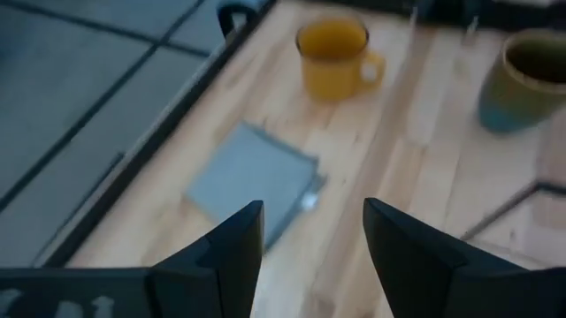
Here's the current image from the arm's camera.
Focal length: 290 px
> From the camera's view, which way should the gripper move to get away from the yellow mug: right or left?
Left
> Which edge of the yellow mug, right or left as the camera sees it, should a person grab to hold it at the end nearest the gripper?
Left
